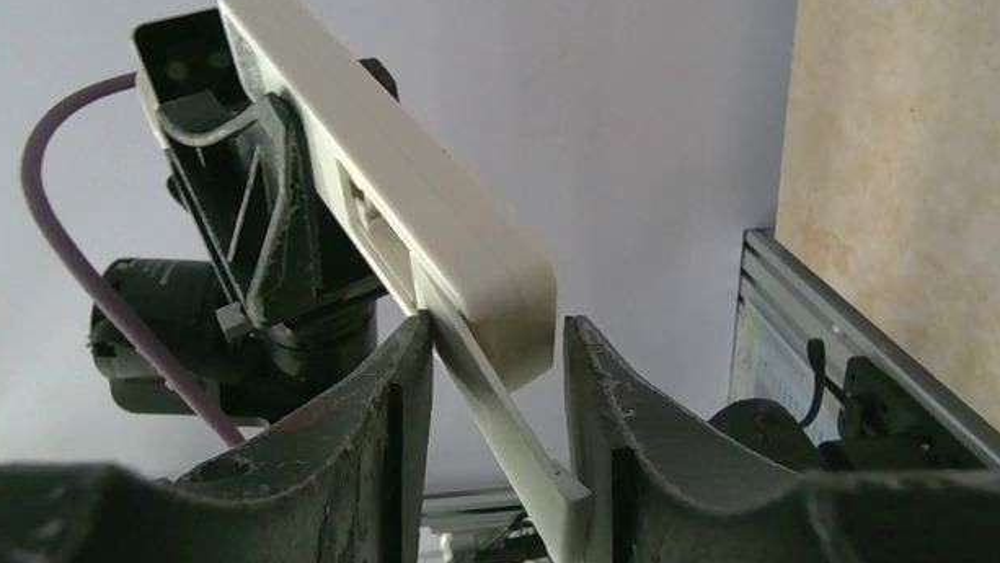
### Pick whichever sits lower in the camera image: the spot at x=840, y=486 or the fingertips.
The spot at x=840, y=486.

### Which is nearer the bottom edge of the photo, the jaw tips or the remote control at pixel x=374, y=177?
The jaw tips.

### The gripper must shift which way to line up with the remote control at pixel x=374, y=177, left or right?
Left.

